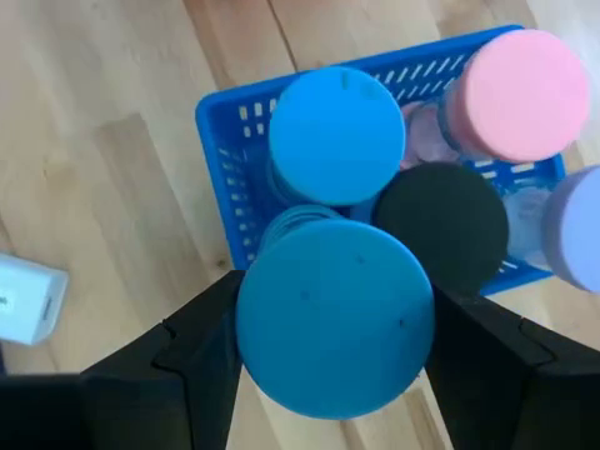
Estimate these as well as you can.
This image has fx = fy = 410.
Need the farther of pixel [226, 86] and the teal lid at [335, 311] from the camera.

Pixel [226, 86]

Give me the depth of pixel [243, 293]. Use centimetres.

Roughly 8.6 centimeters

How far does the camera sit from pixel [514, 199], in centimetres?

Roughly 16.1 centimeters

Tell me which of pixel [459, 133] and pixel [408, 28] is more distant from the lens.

Pixel [408, 28]

